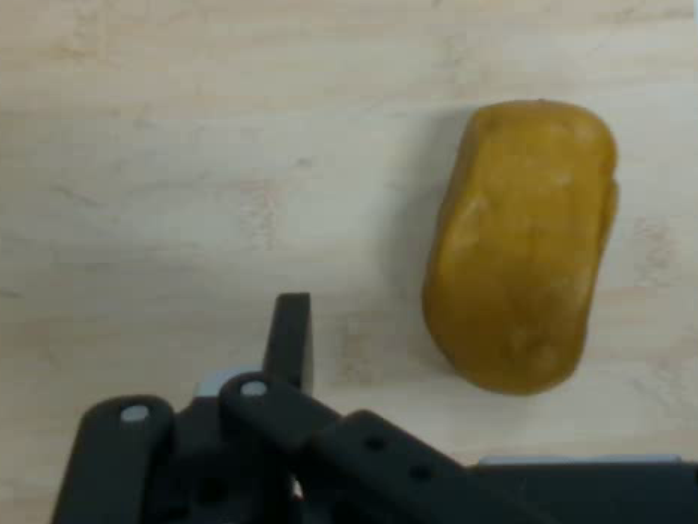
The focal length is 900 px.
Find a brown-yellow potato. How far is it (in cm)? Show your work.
Pixel: (524, 245)
Edges: (484, 389), (554, 101)
Size in pixels = √((554 - 484)² + (389 - 101)²) = 296 px
Actual size ≈ 8.4 cm
Depth = focal length × actual size / size in pixels = 900 × 8.4 / 296 = 25.5 cm
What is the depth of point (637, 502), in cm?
11.1
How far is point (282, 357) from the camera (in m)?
0.153
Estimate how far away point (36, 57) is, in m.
0.289
